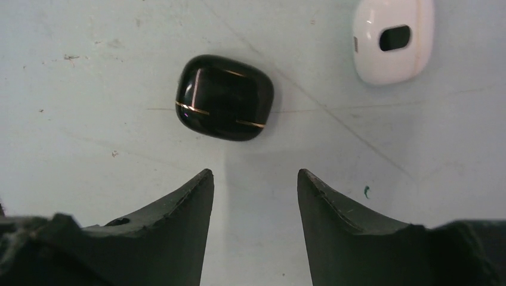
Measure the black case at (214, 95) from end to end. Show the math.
Real span ≈ 5.2 cm
Endpoints: (178, 86), (270, 111)
Span in the image = √((270 - 178)² + (111 - 86)²) = 95 px
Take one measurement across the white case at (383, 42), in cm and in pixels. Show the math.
Real span ≈ 4.4 cm
Endpoints: (354, 42), (432, 42)
Span in the image = 432 - 354 = 78 px
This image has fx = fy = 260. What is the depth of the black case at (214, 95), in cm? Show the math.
Distance = focal length × real span / span in the image = 260 × 5.2 / 95 = 14.2 cm
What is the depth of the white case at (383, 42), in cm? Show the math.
Distance = focal length × real span / span in the image = 260 × 4.4 / 78 = 14.7 cm
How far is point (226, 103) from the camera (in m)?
0.138
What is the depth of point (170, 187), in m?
0.174
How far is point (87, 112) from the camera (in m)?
0.149
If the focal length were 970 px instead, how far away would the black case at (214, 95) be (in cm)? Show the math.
Distance = focal length × real span / span in the image = 970 × 5.2 / 95 = 53.1 cm
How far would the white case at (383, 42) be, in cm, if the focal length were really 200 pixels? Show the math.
Distance = focal length × real span / span in the image = 200 × 4.4 / 78 = 11.3 cm
